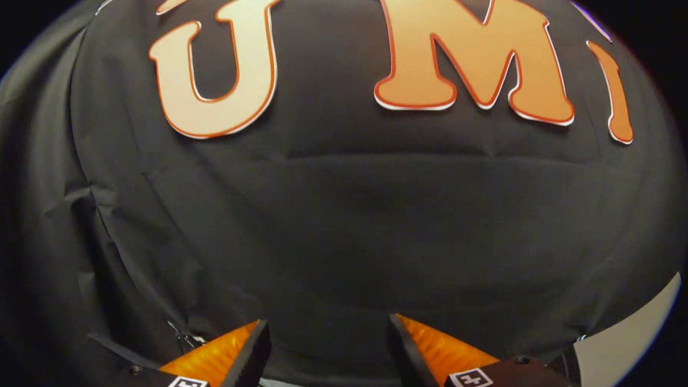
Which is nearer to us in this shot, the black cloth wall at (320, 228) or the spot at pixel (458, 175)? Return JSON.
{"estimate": "spot at pixel (458, 175)"}
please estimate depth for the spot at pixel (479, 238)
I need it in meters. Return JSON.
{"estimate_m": 0.447}
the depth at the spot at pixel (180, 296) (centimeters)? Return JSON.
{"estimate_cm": 61.8}
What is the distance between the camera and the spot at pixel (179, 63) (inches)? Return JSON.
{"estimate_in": 16.0}
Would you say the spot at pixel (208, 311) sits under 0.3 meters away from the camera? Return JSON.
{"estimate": false}
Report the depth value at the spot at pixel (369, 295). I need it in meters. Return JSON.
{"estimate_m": 0.530}
